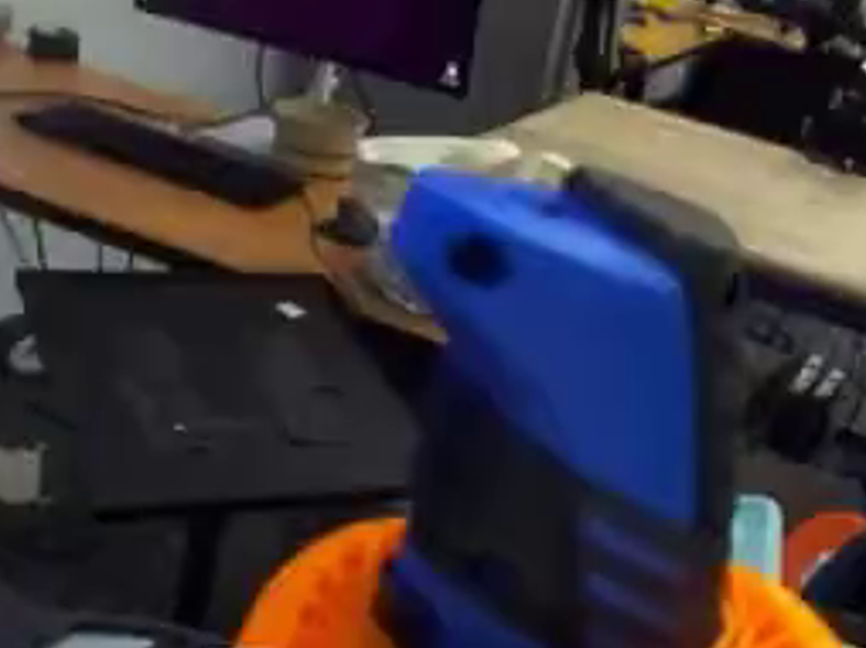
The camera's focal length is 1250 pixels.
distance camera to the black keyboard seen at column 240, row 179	1.73 m
